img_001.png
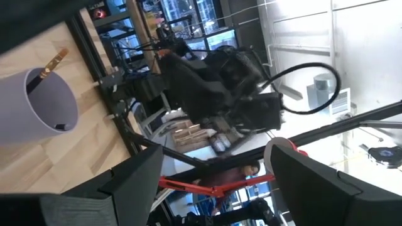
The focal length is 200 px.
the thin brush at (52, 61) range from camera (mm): 223
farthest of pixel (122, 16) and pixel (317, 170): pixel (122, 16)
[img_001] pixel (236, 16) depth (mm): 4263
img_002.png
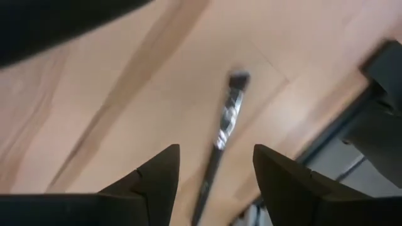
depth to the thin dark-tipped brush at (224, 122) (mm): 137
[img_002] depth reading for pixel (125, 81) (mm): 113
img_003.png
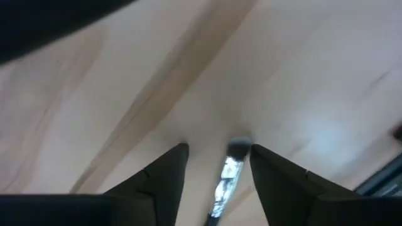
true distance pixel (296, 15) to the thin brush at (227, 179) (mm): 71
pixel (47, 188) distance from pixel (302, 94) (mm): 123
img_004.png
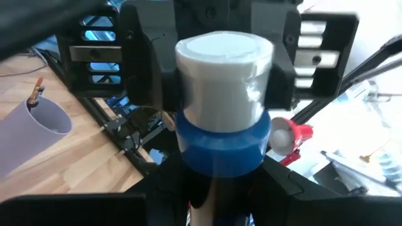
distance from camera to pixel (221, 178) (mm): 70
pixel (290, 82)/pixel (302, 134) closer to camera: pixel (290, 82)
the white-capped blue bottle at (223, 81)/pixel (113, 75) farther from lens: pixel (113, 75)
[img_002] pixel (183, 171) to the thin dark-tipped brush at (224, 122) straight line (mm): 47
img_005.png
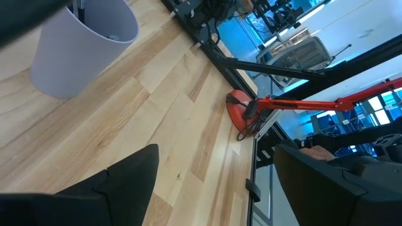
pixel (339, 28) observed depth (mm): 3841
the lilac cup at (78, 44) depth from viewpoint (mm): 189
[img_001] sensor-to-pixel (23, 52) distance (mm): 370
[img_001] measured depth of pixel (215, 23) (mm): 4136
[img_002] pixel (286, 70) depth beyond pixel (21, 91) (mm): 27
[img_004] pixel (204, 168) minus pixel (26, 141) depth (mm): -218
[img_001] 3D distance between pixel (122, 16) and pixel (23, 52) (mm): 1465
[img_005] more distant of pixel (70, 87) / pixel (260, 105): pixel (260, 105)
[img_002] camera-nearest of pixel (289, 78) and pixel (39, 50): pixel (39, 50)
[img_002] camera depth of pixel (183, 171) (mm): 147
